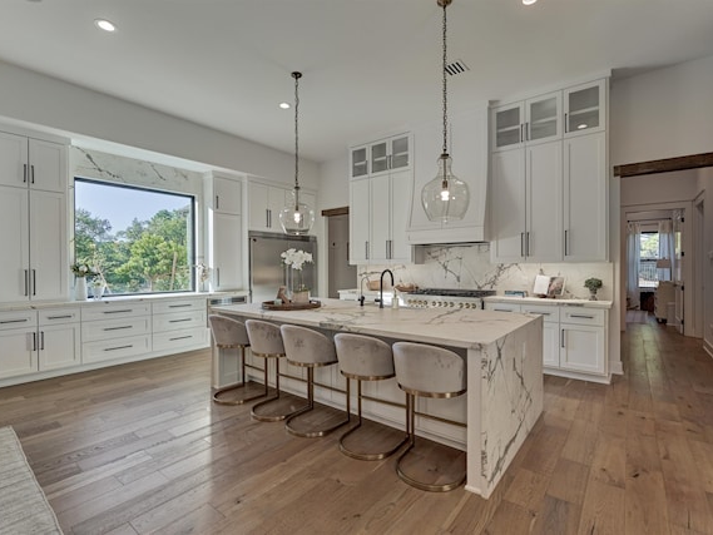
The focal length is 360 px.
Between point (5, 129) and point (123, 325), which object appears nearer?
point (5, 129)

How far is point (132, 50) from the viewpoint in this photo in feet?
11.1

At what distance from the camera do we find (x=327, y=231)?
710cm

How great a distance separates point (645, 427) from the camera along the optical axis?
2.71m

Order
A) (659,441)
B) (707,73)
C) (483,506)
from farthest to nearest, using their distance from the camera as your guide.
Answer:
(707,73), (659,441), (483,506)

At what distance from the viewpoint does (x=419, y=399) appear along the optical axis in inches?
104

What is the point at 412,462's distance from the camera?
2.31 metres

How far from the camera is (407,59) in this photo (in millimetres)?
3477

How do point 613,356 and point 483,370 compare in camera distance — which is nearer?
point 483,370

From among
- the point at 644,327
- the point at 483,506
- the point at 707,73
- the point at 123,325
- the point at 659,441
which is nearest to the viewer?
the point at 483,506

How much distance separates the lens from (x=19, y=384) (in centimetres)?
394

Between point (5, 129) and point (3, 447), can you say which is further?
point (5, 129)

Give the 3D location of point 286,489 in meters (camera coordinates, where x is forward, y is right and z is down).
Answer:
(2.08, -0.40, 1.26)

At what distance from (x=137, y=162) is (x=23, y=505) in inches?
174

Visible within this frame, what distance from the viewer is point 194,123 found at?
514 centimetres

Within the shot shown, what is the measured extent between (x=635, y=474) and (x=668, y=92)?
12.3 ft

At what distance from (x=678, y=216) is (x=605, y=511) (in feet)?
26.1

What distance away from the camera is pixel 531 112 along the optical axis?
4168 millimetres

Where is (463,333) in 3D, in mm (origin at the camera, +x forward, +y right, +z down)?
(2160, 639, 397)

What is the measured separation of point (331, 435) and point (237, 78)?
360cm

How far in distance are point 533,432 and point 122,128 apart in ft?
17.6

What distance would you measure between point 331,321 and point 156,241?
403 cm

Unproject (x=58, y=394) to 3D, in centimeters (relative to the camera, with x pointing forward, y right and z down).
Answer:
(366, -295, 125)
